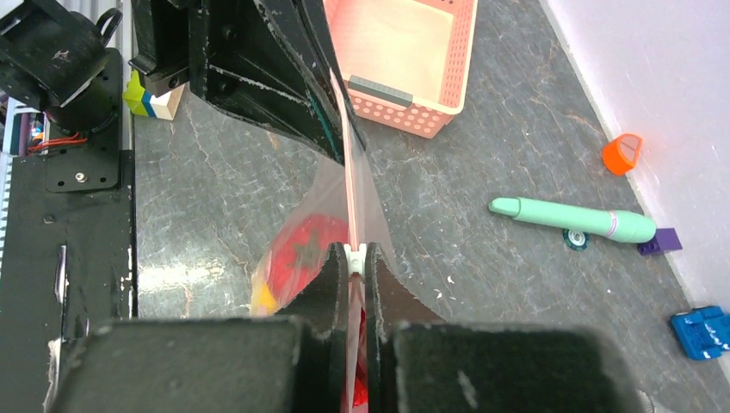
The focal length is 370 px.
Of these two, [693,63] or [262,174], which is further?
[693,63]

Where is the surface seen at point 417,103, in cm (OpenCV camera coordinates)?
(6.5, -12.5, 44.7)

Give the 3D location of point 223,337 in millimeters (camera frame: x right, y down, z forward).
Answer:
(-13, 12, 33)

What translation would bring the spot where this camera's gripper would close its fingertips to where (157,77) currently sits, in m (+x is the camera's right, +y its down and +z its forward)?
(-0.089, -0.074, 0.013)

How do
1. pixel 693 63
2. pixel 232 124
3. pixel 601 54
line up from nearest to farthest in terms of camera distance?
pixel 232 124
pixel 693 63
pixel 601 54

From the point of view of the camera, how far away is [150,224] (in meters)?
0.41

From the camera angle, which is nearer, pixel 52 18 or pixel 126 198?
pixel 52 18

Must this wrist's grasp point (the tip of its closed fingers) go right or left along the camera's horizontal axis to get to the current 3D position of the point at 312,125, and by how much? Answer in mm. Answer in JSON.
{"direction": "left", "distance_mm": 23}

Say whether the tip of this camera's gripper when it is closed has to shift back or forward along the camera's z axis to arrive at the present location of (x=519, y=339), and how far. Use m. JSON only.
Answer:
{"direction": "back", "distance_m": 0.116}

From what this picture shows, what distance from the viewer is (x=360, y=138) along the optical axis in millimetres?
183

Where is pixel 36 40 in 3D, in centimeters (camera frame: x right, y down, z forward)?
(-27.6, -14.2, 31.2)

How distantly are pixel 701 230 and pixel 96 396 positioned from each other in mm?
705

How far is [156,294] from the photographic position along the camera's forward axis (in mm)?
389

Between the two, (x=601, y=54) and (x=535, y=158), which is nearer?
(x=535, y=158)

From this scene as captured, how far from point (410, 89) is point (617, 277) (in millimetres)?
398

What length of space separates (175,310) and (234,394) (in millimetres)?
413

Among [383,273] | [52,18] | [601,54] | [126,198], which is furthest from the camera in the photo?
[601,54]

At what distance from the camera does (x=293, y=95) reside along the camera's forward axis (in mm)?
169

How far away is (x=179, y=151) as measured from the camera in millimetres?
451

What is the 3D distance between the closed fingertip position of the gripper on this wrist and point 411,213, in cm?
34.1

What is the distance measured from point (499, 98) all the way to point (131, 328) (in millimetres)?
635

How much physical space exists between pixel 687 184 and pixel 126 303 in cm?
74.1

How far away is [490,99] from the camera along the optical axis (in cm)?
58.7

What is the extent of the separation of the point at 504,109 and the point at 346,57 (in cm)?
26.0

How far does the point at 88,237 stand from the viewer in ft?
1.29

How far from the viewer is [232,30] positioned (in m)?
0.16

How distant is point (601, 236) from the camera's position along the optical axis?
20.26 inches
